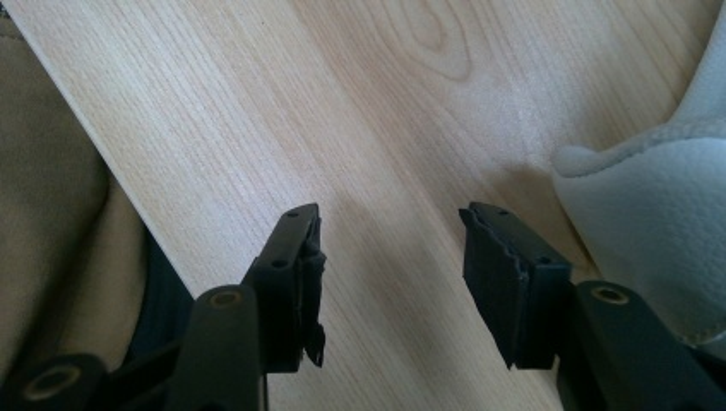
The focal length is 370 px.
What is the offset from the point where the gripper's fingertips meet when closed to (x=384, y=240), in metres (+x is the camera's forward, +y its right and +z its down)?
(0.014, -0.001, 0.005)

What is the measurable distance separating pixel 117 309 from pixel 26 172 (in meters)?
0.076

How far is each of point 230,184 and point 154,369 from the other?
0.075m

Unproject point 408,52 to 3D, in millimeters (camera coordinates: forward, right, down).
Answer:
(124, 15, -51)

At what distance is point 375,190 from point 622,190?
70 millimetres

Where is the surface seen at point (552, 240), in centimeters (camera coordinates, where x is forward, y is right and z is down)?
(12.6, 6.4, 1.2)

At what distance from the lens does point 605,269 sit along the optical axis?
3.92 inches

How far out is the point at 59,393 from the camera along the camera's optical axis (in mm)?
50

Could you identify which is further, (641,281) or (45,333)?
(45,333)

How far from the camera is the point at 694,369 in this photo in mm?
50

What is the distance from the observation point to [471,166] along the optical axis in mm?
125

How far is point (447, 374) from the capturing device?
5.02 inches

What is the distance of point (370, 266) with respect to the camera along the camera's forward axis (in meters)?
0.127

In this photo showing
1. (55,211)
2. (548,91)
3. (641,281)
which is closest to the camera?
(641,281)

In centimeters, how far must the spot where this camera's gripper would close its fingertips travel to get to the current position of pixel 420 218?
1.7

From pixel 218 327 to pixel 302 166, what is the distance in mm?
74

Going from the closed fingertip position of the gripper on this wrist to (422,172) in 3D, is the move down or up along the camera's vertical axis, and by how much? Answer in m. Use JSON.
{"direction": "up", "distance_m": 0.018}

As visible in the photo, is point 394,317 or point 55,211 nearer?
point 394,317

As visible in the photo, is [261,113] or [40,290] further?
[40,290]

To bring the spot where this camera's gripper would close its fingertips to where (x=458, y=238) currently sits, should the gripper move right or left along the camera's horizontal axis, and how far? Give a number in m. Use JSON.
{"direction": "right", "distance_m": 0.023}

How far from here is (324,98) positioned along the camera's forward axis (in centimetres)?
12.5

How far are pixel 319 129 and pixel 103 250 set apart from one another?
0.411 ft

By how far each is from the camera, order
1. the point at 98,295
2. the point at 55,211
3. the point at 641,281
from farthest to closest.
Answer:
the point at 98,295
the point at 55,211
the point at 641,281

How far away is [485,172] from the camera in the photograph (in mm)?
125

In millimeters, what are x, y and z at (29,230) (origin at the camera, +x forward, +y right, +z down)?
(146, -132, 10)

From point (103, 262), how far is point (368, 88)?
14.8 centimetres

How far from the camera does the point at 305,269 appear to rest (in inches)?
3.06
